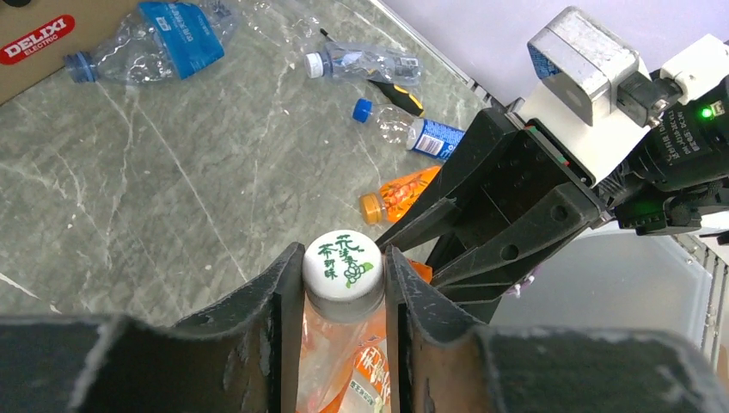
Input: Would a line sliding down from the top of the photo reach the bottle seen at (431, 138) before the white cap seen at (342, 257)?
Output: yes
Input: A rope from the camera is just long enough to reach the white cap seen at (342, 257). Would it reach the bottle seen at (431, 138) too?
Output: no
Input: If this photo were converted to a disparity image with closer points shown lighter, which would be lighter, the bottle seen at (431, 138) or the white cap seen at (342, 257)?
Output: the white cap
